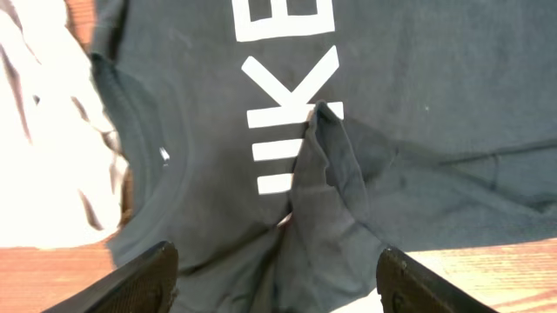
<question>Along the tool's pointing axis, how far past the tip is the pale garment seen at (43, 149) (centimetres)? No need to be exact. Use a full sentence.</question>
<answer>The fingertips would draw level with the pale garment seen at (43, 149) after a forward move of 14 cm.</answer>
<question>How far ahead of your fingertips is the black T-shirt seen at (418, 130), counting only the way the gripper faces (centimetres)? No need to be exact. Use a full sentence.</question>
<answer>The forward offset of the black T-shirt seen at (418, 130) from the gripper's fingertips along the gripper's pointing direction is 16 cm.</answer>
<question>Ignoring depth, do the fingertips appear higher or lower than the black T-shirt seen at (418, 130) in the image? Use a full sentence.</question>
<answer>In the image, the fingertips appear lower than the black T-shirt seen at (418, 130).</answer>
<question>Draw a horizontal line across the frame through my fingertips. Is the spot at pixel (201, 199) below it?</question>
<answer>No.</answer>
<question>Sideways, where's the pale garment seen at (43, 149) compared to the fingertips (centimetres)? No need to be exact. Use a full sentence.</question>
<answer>Measured sideways from the fingers, the position of the pale garment seen at (43, 149) is 20 cm to the left.</answer>
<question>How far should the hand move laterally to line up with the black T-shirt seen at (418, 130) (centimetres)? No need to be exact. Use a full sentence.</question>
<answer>The lateral move that lines the hand up with the black T-shirt seen at (418, 130) is 12 cm to the right.</answer>
